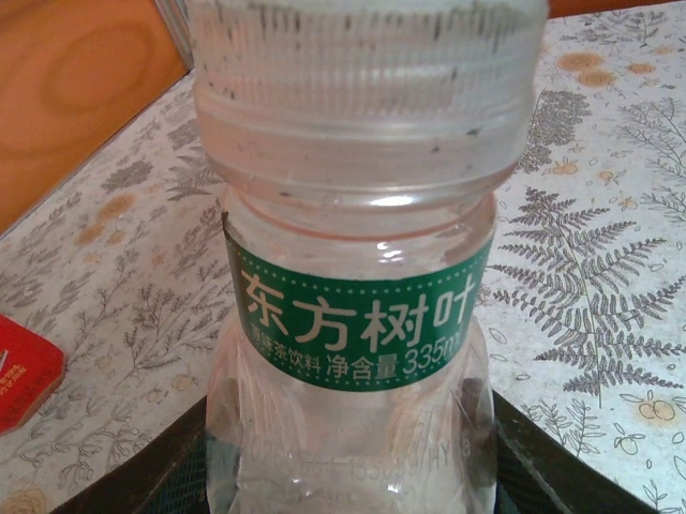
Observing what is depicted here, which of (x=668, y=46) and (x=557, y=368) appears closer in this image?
(x=557, y=368)

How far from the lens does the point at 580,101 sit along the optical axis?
36.1cm

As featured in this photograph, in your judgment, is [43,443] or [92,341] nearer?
[43,443]

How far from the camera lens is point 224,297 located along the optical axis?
29.7 cm

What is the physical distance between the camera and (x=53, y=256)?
389 mm

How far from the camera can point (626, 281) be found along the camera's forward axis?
23.0 centimetres

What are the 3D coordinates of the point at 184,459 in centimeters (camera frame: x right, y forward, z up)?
(-2.4, 6.2, -3.1)

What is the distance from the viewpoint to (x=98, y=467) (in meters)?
0.228

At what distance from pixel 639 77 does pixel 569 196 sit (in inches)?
6.91

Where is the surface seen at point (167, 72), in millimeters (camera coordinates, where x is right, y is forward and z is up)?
(-294, 694, 307)

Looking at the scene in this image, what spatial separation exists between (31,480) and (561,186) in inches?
14.83

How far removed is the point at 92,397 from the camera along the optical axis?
0.262m

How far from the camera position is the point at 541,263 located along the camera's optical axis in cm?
25.2

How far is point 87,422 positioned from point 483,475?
0.259 m

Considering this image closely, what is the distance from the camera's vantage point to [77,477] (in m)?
0.226

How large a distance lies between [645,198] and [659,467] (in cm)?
17.2

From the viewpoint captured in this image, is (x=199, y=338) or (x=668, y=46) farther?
(x=668, y=46)
